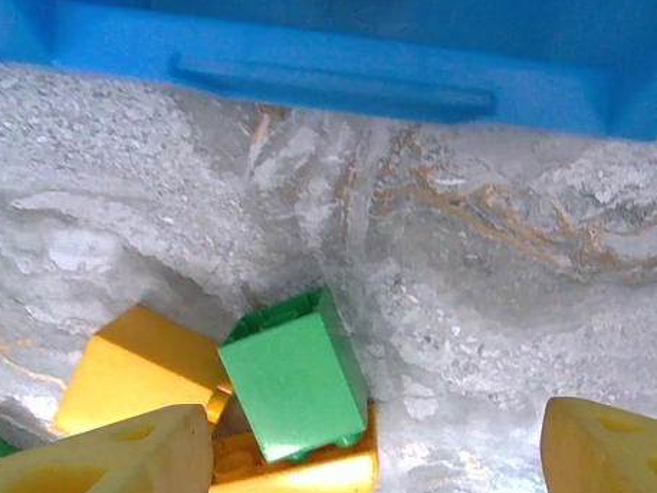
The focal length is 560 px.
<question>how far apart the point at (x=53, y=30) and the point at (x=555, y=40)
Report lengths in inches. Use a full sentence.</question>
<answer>The distance separating the point at (x=53, y=30) and the point at (x=555, y=40) is roughly 5 in.</answer>
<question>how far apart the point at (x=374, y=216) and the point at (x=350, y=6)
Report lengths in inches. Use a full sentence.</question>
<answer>The distance separating the point at (x=374, y=216) and the point at (x=350, y=6) is roughly 3 in.</answer>
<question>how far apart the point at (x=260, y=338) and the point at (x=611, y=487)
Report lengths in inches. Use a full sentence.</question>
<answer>The distance separating the point at (x=260, y=338) and the point at (x=611, y=487) is roughly 4 in.</answer>
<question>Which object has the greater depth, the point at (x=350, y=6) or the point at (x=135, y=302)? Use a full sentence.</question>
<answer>Comparing the point at (x=135, y=302) and the point at (x=350, y=6), the more distant object is the point at (x=135, y=302).</answer>
